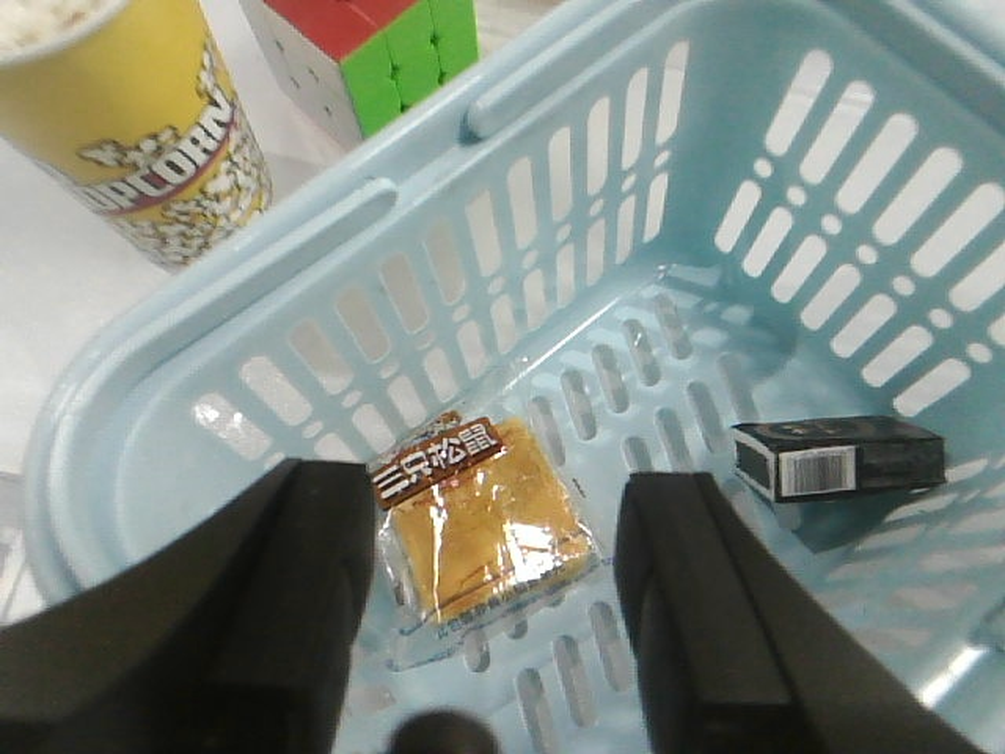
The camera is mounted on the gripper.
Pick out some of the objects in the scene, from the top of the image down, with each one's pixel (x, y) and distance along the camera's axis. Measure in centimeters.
1. rubik's cube: [354, 66]; 38.0 cm
2. yellow popcorn cup: [134, 107]; 31.6 cm
3. light blue plastic basket: [672, 223]; 39.6 cm
4. black small box: [818, 457]; 32.0 cm

